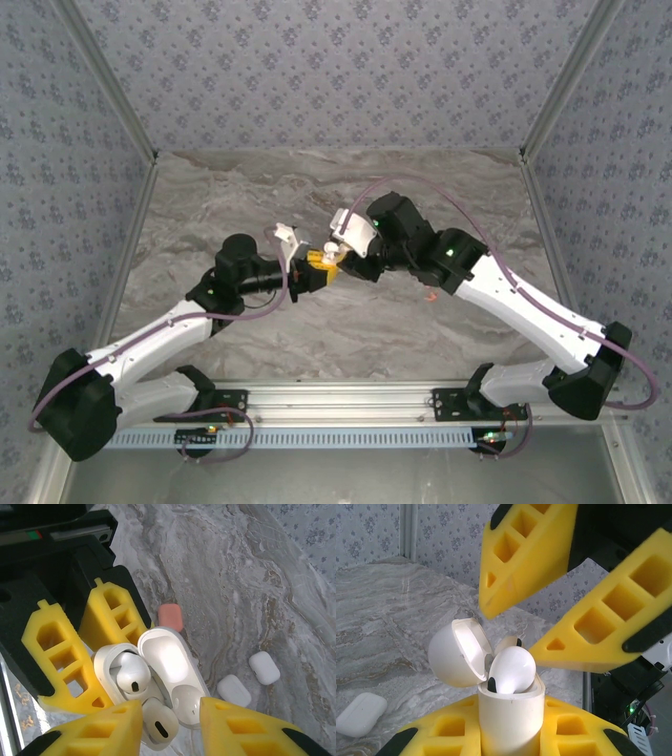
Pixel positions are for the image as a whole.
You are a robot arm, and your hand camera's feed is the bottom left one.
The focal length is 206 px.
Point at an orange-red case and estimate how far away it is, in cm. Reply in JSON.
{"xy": [171, 617], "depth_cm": 38.3}
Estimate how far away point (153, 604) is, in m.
0.411
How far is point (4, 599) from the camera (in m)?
0.083
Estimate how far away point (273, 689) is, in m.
0.385
